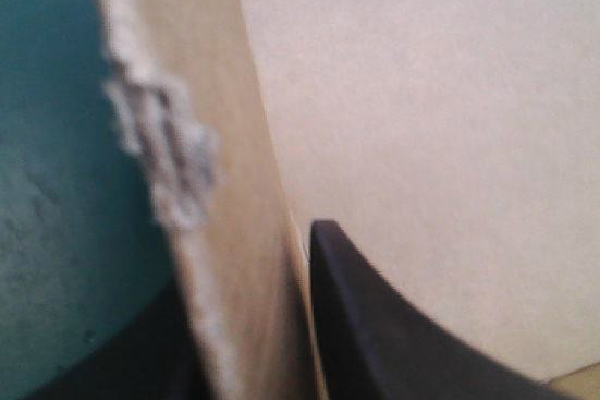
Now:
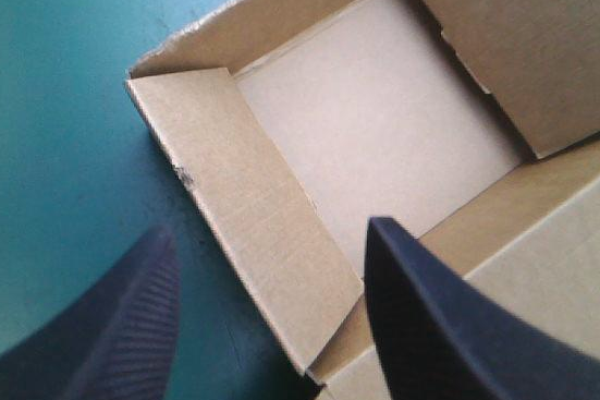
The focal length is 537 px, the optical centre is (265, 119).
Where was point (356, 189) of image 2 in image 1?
[570, 152]
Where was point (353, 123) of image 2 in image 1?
out of view
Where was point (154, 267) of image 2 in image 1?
on the gripper
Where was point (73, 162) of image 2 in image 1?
out of view
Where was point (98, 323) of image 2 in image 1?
on the gripper
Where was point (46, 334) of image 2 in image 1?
on the gripper
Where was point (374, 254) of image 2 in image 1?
on the gripper
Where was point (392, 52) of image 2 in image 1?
out of view
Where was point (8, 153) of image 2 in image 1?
out of view
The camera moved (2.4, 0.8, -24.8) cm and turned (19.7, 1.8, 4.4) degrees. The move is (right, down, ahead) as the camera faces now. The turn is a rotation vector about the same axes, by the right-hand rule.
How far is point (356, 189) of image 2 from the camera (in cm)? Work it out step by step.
In image 1: (570, 152)
Lens distortion: small
With the camera's turn undone = (570, 152) rotated by (-19.7, -1.8, -4.4) degrees = (579, 321)
Parallax in x = 579 - 356 = 223 px
Pixels from centre = 579 - 265 = 314 px
Depth = (focal length * move right - pixels from centre * move ahead) / parallax = (537 * 2.4 - 314 * (-24.8)) / 223 = (1288.8 - (-7787.2)) / 223 = 9076 / 223 = 40.7 cm
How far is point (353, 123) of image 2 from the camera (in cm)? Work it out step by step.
In image 1: out of view, so can't triangulate
Depth ≈ 42.1 cm
